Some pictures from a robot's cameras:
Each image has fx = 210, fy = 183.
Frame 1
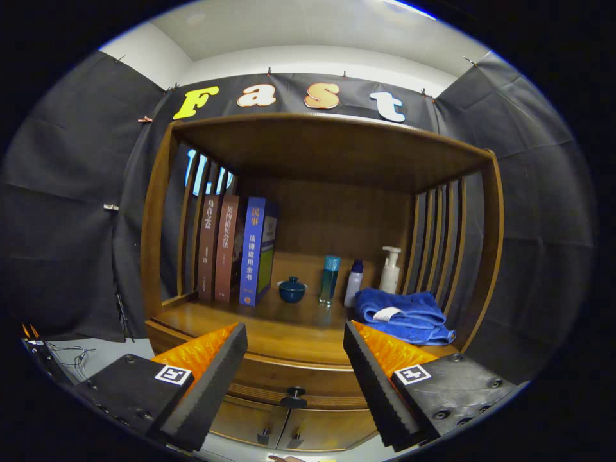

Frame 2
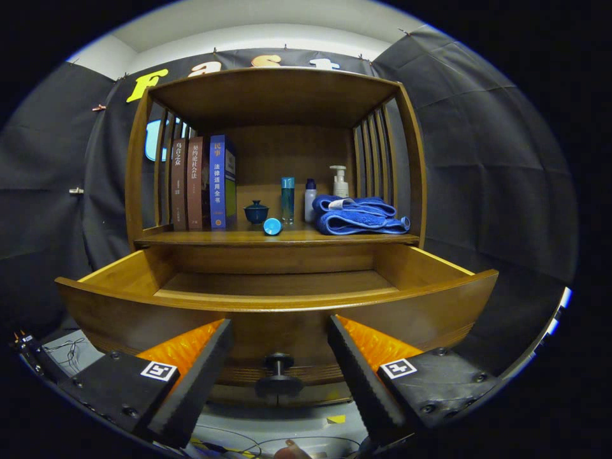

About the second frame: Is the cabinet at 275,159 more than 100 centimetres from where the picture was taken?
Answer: nope
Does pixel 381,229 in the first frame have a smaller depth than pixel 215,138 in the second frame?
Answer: nope
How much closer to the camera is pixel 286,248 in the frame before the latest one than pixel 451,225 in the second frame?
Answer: 13.3 centimetres
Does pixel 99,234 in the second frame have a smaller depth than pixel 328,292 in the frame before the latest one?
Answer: nope
